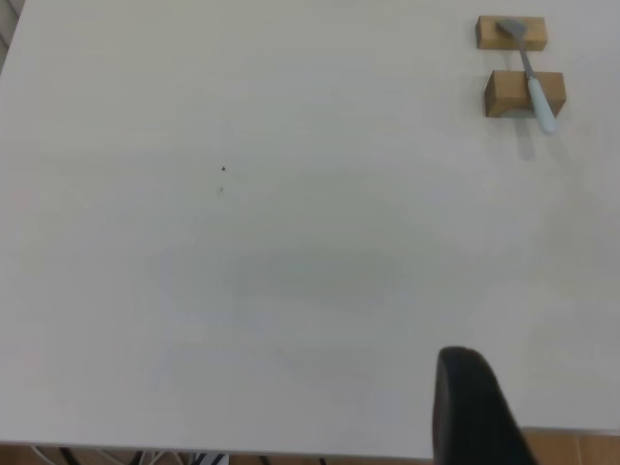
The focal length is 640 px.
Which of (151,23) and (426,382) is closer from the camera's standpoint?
(426,382)

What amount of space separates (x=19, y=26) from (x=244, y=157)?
272 mm

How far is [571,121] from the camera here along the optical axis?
0.578 m

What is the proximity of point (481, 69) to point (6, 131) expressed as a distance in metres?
0.436

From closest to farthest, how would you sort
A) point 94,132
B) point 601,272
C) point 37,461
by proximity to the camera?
1. point 601,272
2. point 94,132
3. point 37,461

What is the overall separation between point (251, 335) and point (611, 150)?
1.148 feet

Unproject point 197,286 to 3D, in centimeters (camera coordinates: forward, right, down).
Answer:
(50.8, -9.0, 4.3)

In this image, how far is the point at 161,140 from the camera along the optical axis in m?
0.574

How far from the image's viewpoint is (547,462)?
1.302m

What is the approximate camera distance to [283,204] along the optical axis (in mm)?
542

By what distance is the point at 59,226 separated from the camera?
0.535 m

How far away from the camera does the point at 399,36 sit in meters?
0.627

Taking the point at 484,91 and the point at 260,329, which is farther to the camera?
the point at 484,91

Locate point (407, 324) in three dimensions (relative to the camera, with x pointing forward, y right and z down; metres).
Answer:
(0.492, 0.075, 0.071)

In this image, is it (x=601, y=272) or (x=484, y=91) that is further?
(x=484, y=91)

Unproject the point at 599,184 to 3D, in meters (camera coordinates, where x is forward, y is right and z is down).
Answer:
(0.548, 0.246, -0.041)

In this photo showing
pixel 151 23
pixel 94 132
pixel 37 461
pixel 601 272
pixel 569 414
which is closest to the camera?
pixel 569 414

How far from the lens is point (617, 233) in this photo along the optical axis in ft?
1.727

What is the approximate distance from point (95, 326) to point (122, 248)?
6.8 centimetres

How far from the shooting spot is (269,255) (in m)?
0.520

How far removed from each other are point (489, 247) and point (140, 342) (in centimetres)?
28.6

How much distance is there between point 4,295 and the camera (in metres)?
0.507

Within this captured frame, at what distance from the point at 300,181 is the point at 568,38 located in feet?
0.987
